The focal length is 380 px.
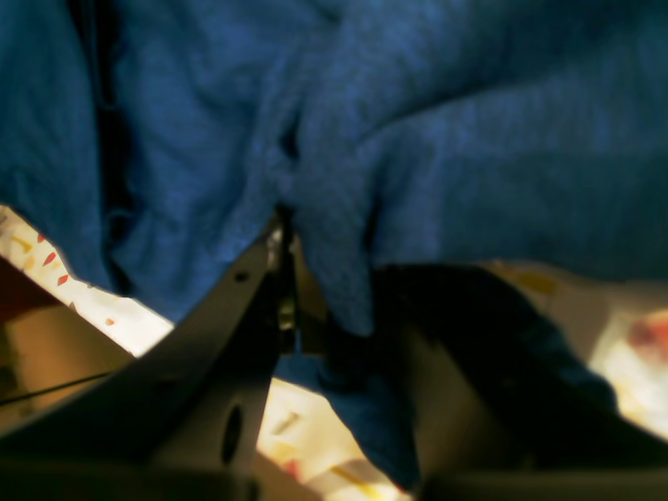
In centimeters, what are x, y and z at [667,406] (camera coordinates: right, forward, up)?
(9.3, 10.5, -4.4)

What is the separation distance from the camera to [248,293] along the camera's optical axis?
0.077 metres

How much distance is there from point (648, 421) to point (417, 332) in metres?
0.090

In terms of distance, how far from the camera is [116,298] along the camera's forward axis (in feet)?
0.815

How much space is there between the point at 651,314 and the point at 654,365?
0.016 m

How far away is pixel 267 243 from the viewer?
3.70 inches

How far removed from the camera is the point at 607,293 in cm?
10.2

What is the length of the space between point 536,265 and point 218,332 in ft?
0.294

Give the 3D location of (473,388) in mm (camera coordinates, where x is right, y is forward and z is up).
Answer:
(21, 56, -20)

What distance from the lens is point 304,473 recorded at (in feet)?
0.609

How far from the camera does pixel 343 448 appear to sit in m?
0.178

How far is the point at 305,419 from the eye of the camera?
187 millimetres

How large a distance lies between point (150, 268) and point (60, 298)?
151mm

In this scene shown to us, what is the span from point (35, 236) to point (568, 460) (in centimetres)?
36.3

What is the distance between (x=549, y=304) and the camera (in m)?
0.112

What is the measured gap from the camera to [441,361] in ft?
0.212

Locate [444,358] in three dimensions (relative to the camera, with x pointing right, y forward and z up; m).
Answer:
(0.018, 0.063, -0.018)
